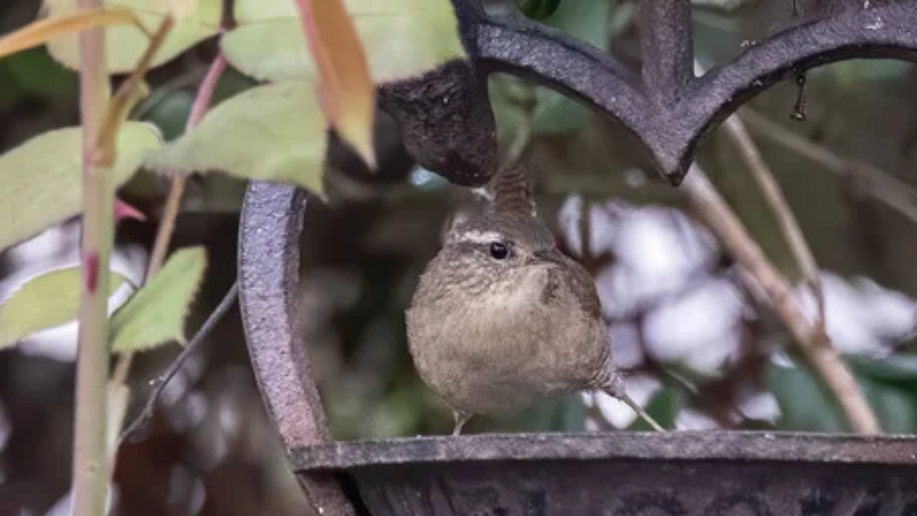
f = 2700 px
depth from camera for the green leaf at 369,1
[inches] Its depth is about 19.5 inches.
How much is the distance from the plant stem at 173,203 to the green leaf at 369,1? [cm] It's about 6.6 centimetres.
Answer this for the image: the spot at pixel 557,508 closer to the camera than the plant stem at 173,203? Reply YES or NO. NO
